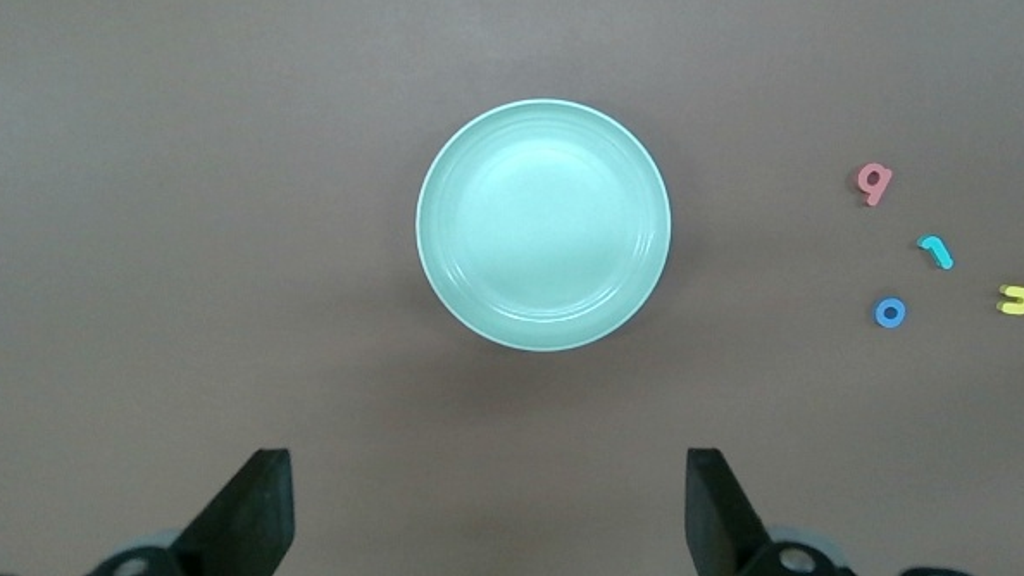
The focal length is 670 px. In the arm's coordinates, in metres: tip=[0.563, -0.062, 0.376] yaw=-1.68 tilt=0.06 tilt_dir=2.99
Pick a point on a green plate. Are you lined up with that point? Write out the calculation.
Green plate: pixel (542, 225)
Going straight down, the gripper lands at: (521, 219)
Error right in the image ≈ 0.016 m
Error up in the image ≈ -0.005 m
Image right, in the arm's axes = (cos(yaw), sin(yaw)) = (cos(-1.68), sin(-1.68)) = (-0.109, -0.994)
Image up, in the arm's axes = (-sin(yaw), cos(yaw)) = (0.994, -0.109)
Move = error right × image right + error up × image up = 0.016 × (-0.109, -0.994) + (-0.005) × (0.994, -0.109) = (-0.007, -0.015) m
Goal = tip + move = (0.563, -0.062) + (-0.007, -0.015) = (0.556, -0.077) m
Distance to move = √((-0.007)² + (-0.015)²) = 0.017 m
Lined up (within 0.02 m)? 0.017 < 0.02, so yes
